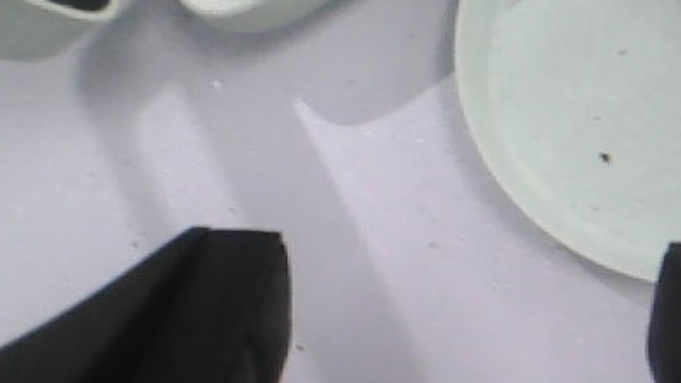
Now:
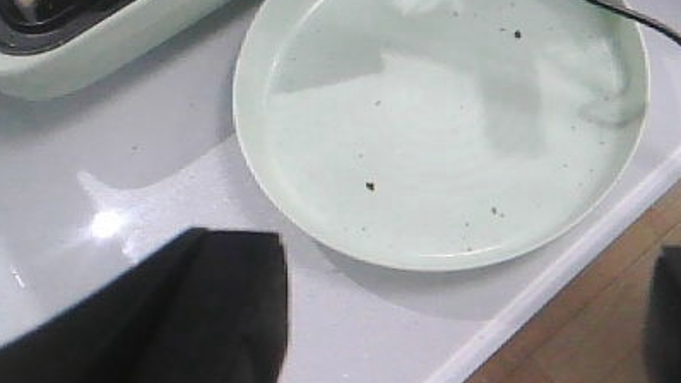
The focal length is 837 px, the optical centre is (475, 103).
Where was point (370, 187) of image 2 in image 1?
[605, 159]
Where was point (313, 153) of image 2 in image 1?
[543, 109]
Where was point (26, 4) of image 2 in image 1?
out of view
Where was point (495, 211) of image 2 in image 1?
out of view
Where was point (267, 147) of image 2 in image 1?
[491, 98]
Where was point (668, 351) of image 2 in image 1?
on the gripper
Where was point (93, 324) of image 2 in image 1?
on the gripper
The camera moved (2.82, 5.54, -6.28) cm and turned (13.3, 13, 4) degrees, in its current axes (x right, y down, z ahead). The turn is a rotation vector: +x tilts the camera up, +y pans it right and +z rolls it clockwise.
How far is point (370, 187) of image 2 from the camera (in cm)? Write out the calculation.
In image 1: (605, 159)
Lens distortion: small
Corrected for the turn = (605, 159) rotated by (-13.3, -13, -4) degrees = (425, 357)
Shift in y = 357 - 187 = 170 px
Pixels from centre = 357 - 103 = 254 px
Depth = (focal length · move down - pixels from centre · move ahead) / shift = (837 · 5.54 - 254 · (-6.28)) / 170 = (4636.98 - (-1595.12)) / 170 = 6232.1 / 170 = 36.7 cm
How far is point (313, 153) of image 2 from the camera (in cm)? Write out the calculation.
In image 1: (543, 109)
Lens distortion: small
Corrected for the turn = (543, 109) rotated by (-13.3, -13, -4) degrees = (358, 311)
Shift in y = 311 - 153 = 158 px
Pixels from centre = 311 - 103 = 208 px
Depth = (focal length · move down - pixels from centre · move ahead) / shift = (837 · 5.54 - 208 · (-6.28)) / 158 = (4636.98 - (-1306.24)) / 158 = 5943.22 / 158 = 37.6 cm
